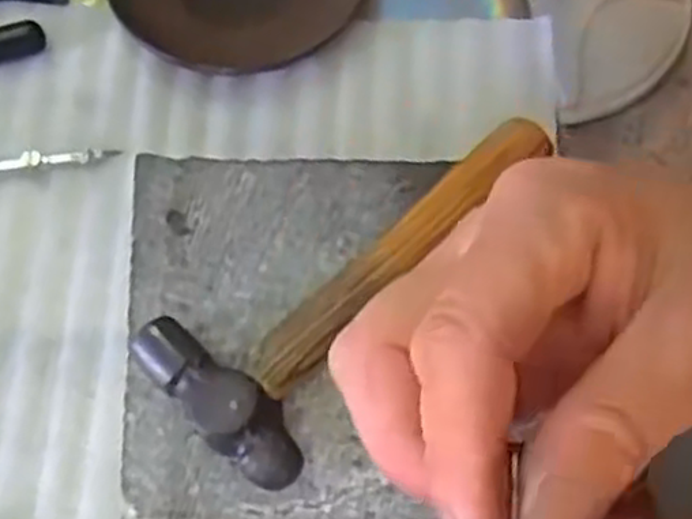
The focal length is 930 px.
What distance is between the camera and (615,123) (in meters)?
1.067

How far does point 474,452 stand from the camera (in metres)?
0.169

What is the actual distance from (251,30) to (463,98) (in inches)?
3.94

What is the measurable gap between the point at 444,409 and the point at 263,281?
0.150m

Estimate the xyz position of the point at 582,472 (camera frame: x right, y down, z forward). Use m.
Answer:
(0.044, 0.040, 0.172)

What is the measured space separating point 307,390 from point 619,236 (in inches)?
5.34

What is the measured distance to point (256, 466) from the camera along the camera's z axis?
0.273m

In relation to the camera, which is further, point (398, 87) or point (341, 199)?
point (398, 87)

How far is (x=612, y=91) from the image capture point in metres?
1.100

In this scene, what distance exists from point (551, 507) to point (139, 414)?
0.163 metres

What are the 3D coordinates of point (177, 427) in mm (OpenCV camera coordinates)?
(-53, 53, 292)

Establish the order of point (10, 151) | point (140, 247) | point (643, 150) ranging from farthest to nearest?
point (643, 150), point (10, 151), point (140, 247)

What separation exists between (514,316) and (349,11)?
276 millimetres

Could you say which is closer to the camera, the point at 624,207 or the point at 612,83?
the point at 624,207

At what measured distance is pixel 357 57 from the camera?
1.355 feet

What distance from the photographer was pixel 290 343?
289mm

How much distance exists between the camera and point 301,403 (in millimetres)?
297

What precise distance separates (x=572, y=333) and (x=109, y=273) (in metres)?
0.225

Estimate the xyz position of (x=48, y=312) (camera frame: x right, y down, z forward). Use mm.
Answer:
(-117, 21, 366)

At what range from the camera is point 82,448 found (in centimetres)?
34.5

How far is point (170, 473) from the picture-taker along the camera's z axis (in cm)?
28.7

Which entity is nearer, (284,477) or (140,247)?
(284,477)

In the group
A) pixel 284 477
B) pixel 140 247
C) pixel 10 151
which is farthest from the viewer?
pixel 10 151
